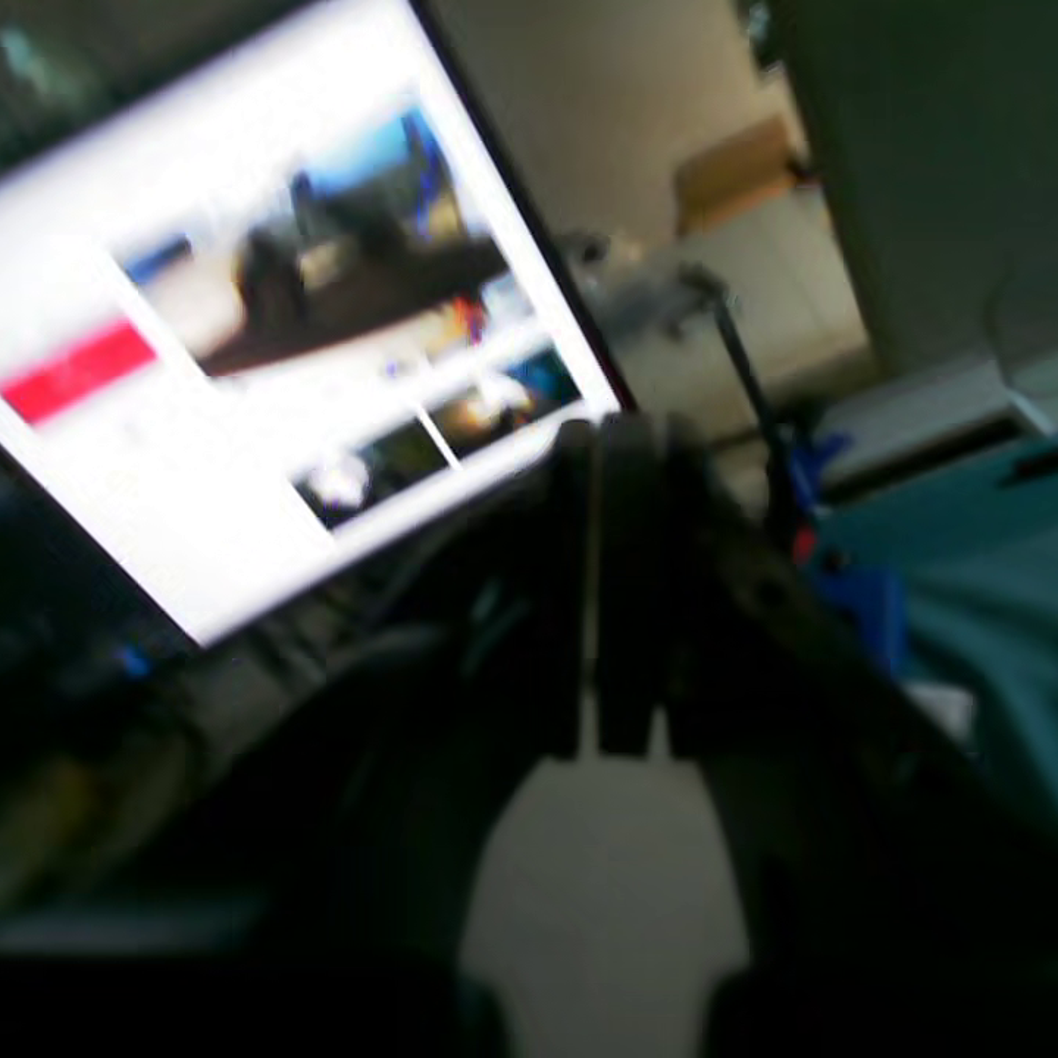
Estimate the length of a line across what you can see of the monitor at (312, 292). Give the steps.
Actual size ≈ 40.3 cm
Opposite edges: (15, 460), (508, 183)
Apparent size = √((508 − 15)² + (460 − 183)²) = 565 px
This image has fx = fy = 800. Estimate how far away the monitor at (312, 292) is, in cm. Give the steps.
Distance = focal length × actual size / apparent size = 800 × 40.3 / 565 = 57.1 cm
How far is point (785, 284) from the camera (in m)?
1.15
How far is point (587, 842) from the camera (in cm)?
59.9
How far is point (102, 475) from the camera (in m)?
0.58
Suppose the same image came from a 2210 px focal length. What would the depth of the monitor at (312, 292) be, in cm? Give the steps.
Distance = focal length × actual size / apparent size = 2210 × 40.3 / 565 = 157.6 cm
